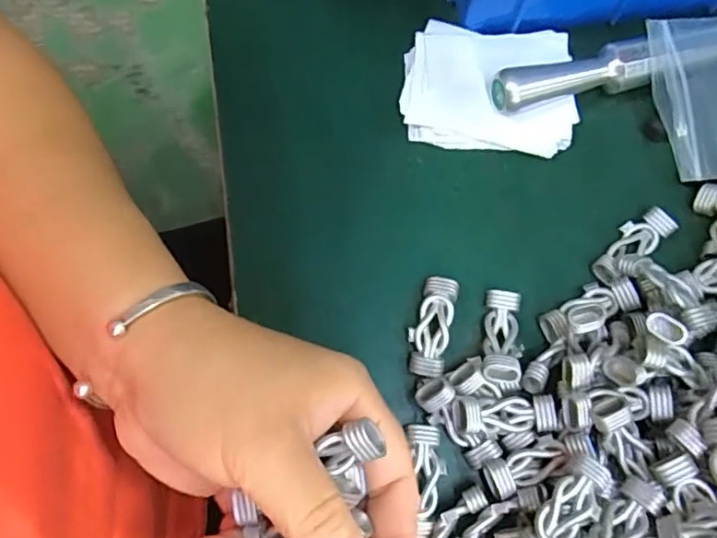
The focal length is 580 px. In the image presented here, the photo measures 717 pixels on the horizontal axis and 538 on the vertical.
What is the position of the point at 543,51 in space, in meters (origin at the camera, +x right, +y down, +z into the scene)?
(0.095, -0.112, 0.296)

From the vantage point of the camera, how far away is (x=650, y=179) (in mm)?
291

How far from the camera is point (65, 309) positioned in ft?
0.674

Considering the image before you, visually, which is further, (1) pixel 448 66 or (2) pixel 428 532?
(1) pixel 448 66

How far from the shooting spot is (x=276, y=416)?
0.179 metres

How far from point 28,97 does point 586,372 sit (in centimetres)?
25.7

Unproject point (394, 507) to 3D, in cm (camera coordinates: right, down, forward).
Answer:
(1.2, 8.0, 19.5)

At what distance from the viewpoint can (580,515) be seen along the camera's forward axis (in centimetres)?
21.9

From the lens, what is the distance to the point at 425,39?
30.1 cm

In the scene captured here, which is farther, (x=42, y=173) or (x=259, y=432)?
(x=42, y=173)

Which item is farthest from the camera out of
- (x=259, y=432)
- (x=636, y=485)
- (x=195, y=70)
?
(x=195, y=70)

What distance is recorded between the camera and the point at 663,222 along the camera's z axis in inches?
10.89

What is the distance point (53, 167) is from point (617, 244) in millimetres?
250

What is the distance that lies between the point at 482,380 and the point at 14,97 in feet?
0.741

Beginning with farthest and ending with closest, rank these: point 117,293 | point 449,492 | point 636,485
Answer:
point 449,492, point 636,485, point 117,293

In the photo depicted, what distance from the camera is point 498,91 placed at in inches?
11.04

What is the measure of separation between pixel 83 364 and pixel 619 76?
272 millimetres

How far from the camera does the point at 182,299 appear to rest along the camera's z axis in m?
0.201

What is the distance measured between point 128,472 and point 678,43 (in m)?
0.334

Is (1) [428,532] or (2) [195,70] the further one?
(2) [195,70]

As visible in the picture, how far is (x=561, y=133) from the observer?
11.37 inches

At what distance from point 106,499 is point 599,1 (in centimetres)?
33.0

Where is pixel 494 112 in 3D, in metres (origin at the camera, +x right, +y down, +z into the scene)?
(0.068, -0.079, 0.291)
